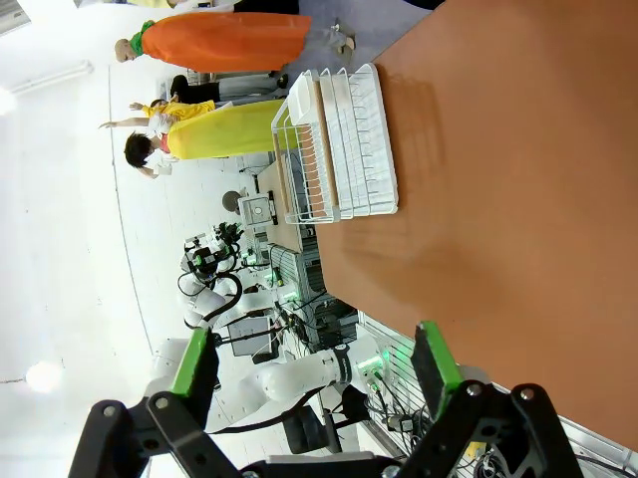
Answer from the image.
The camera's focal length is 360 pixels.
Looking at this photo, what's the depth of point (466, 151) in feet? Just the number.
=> 1.6
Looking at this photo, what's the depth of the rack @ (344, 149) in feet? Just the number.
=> 3.0
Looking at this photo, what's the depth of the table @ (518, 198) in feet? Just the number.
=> 1.3
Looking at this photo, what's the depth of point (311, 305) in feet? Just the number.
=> 7.2
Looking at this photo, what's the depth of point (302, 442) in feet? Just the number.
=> 9.3
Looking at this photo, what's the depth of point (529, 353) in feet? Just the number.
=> 1.4
